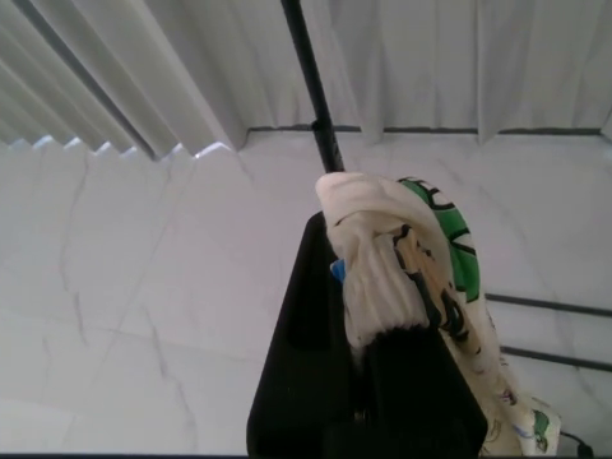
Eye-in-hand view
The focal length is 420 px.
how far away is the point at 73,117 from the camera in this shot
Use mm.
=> 1743mm
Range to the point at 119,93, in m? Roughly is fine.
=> 1.50m
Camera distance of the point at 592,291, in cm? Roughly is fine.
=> 111cm
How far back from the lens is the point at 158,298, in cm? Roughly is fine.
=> 143cm
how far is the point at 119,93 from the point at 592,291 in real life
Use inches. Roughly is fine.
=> 65in
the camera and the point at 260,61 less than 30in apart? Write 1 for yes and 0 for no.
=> 0
